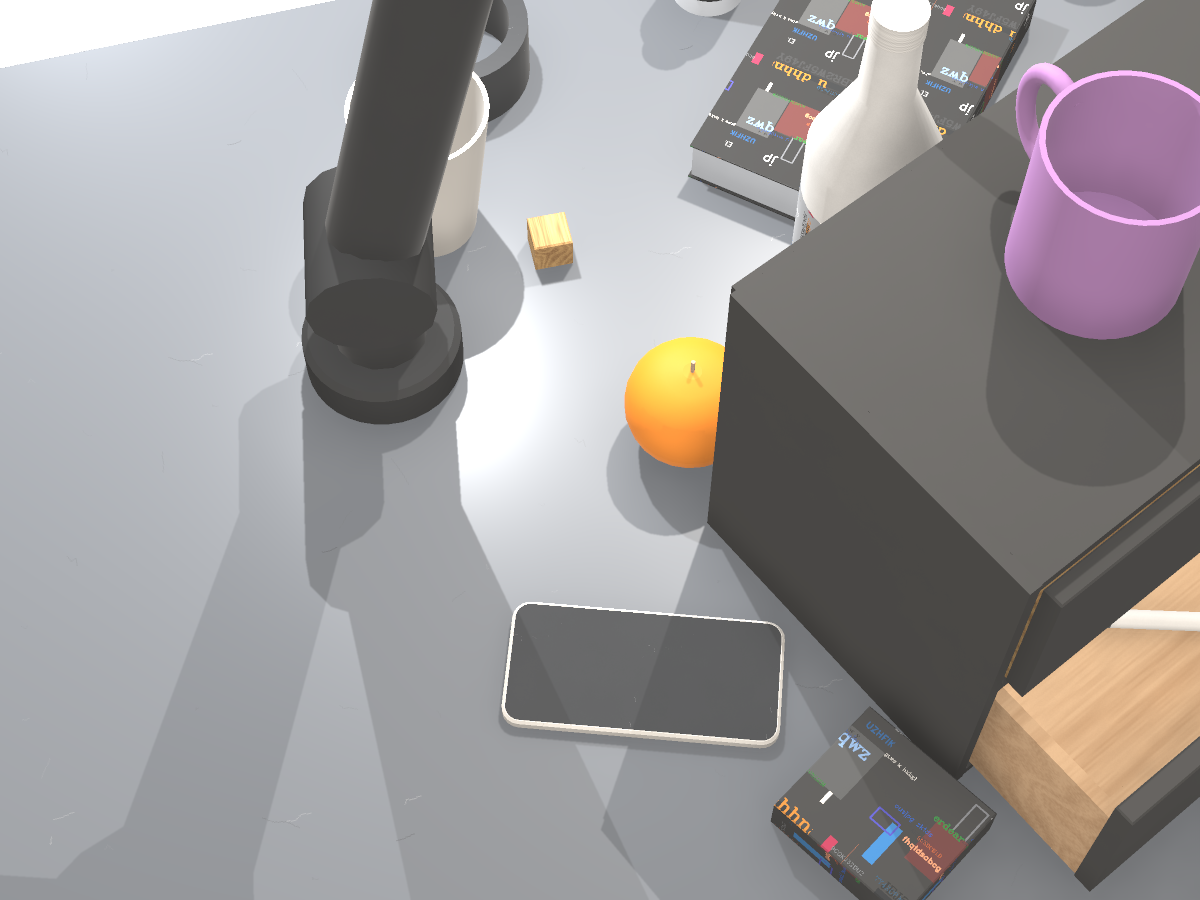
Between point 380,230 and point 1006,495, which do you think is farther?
point 380,230

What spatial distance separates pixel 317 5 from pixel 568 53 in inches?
6.96

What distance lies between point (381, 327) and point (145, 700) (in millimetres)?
251

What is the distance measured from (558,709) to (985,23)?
0.552 metres

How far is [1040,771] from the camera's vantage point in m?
1.133

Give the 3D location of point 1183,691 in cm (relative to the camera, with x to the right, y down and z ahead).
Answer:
(33.0, 13.6, 122.3)

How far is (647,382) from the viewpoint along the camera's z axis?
1259 millimetres

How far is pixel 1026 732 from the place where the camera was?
3.672 feet

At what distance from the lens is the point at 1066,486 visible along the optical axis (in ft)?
3.345

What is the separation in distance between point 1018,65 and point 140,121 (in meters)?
0.587

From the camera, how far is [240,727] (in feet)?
4.012

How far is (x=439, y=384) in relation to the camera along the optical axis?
1.304 meters

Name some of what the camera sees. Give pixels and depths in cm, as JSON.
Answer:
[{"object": "cube", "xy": [550, 240], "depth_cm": 135.6}, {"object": "box", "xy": [882, 814], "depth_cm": 117.0}]

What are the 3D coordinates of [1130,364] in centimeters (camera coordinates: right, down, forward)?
(25.8, -4.2, 105.2)

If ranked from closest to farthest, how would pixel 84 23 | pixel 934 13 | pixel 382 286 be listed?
pixel 382 286, pixel 934 13, pixel 84 23

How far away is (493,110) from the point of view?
4.672 feet

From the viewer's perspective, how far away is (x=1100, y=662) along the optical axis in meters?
1.232

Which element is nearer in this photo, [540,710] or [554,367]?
[540,710]
